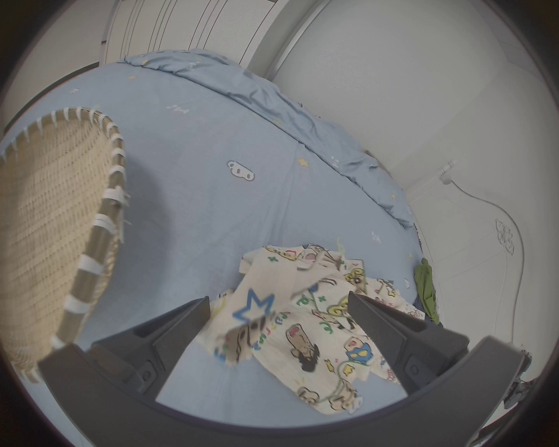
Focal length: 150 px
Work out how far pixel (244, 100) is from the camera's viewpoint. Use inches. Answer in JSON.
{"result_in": 15.5}
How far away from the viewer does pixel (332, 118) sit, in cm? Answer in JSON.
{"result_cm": 118.7}
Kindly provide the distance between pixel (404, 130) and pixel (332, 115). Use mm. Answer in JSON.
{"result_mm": 758}
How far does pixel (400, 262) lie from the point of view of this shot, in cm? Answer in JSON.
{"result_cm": 44.1}
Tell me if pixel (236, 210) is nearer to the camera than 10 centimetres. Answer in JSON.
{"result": false}
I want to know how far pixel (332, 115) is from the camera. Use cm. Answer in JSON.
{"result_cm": 116.5}
